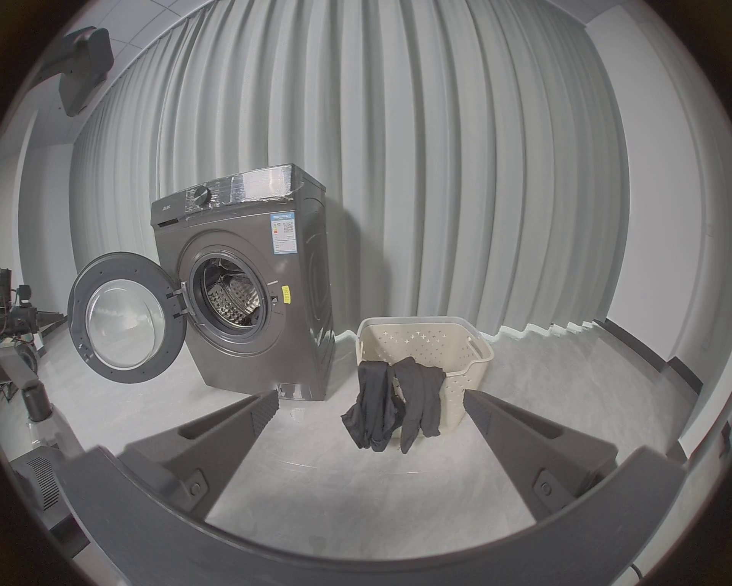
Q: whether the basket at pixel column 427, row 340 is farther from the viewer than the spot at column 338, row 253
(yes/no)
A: no
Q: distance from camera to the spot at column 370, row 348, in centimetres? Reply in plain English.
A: The z-distance from the camera to the spot at column 370, row 348 is 70.7 cm.
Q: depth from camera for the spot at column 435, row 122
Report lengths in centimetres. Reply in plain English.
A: The spot at column 435, row 122 lies at roughly 73.7 cm from the camera.
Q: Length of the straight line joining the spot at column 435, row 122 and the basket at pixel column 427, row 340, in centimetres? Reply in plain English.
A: The actual distance between the spot at column 435, row 122 and the basket at pixel column 427, row 340 is close to 100.4 cm.
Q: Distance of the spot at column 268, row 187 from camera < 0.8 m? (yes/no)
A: yes
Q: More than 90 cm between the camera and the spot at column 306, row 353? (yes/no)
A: no
